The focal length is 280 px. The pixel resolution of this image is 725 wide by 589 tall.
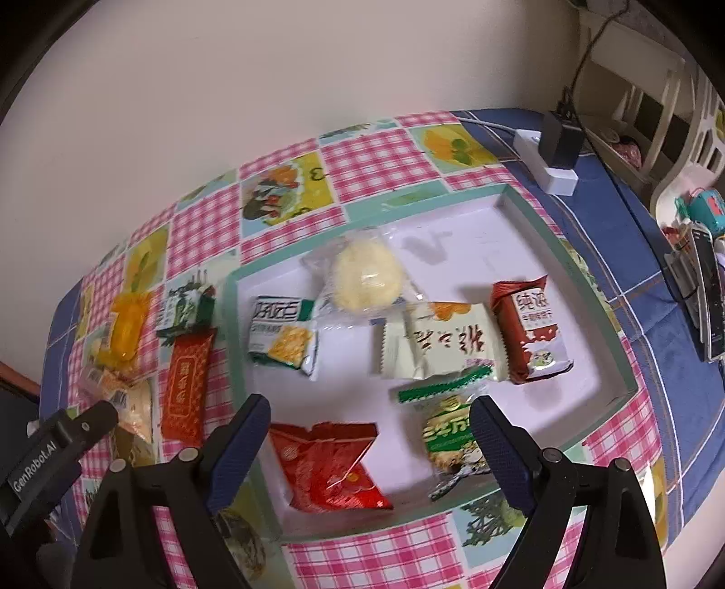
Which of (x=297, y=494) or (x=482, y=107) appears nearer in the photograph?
(x=297, y=494)

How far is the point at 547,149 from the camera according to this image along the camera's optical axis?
228 millimetres

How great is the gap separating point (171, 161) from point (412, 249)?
1.264 feet

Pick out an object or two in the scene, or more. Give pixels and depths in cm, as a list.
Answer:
- black adapter [550, 153]: 22.5 cm
- brown packet [530, 328]: 16.9 cm
- round bun [364, 276]: 19.2 cm
- cream packet [444, 341]: 18.2 cm
- green packet [450, 435]: 15.6 cm
- cracker packet [283, 338]: 19.5 cm

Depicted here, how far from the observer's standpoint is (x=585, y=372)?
0.17 m

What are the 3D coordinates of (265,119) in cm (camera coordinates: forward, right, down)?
(30.1, -14.4, -28.2)

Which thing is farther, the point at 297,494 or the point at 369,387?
the point at 369,387

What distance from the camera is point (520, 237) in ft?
0.76

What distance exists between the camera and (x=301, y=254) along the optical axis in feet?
0.78

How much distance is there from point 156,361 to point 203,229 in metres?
0.18

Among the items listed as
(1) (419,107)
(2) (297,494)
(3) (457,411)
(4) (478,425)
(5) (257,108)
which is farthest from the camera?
(1) (419,107)

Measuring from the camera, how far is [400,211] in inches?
9.18

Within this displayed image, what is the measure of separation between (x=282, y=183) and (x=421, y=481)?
0.35 m

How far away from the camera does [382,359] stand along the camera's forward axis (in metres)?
0.19

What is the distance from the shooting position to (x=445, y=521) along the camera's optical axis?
15.0cm

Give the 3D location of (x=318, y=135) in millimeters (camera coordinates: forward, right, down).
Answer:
(346, -73, -274)

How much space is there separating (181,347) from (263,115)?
0.32 metres

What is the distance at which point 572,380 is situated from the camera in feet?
0.56
